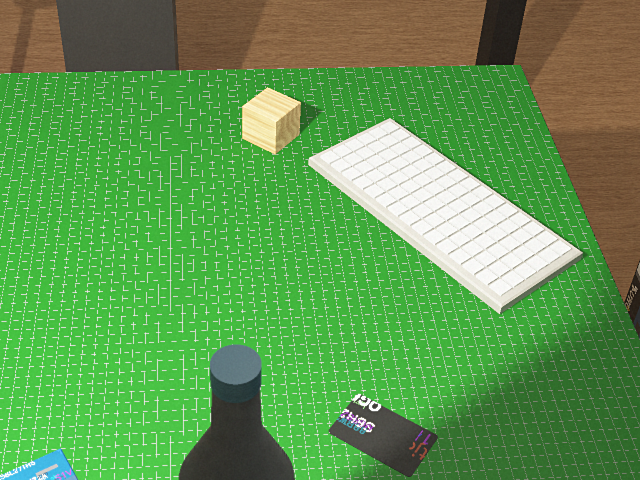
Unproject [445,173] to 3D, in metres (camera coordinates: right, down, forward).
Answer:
(0.144, -0.076, 1.192)

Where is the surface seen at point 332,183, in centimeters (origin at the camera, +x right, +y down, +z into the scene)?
(1.4, -6.5, 118.9)

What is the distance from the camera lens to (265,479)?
25.48 inches

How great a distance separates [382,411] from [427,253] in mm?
214

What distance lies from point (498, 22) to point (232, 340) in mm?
1609

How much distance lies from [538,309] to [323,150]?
33.2 cm

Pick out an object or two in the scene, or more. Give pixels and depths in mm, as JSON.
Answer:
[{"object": "keyboard", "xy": [446, 214], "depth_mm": 1137}]

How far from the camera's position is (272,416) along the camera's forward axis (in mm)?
946

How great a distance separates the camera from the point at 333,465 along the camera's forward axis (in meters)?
0.911

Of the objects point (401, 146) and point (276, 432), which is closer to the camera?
point (276, 432)

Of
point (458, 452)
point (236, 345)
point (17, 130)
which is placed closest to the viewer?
point (236, 345)

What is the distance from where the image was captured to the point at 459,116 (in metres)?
1.301

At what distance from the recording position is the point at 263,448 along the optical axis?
0.643 meters

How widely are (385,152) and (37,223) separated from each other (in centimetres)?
40.1

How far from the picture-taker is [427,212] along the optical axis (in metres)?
1.138

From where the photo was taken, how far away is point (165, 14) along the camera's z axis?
2.006 meters

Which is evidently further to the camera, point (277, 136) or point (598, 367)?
point (277, 136)

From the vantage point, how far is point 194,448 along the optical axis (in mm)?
665
